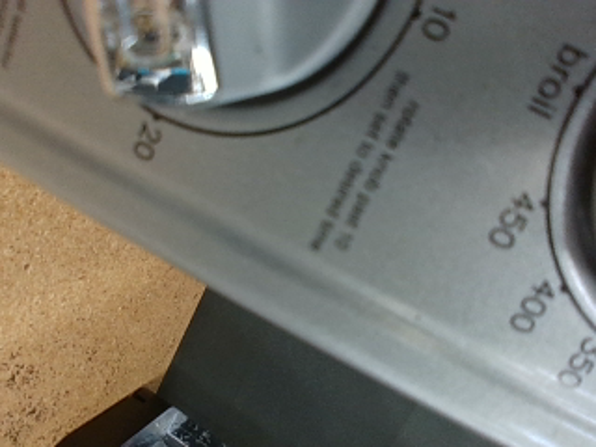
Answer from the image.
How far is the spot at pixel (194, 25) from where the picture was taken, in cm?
5.7 cm.
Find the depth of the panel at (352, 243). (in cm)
6.4 cm.
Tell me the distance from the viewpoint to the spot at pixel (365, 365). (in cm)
6.8 cm.
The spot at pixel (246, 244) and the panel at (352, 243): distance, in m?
0.013 m.
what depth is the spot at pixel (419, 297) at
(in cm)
6.4 cm.
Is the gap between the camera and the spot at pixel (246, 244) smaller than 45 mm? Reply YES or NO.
NO.
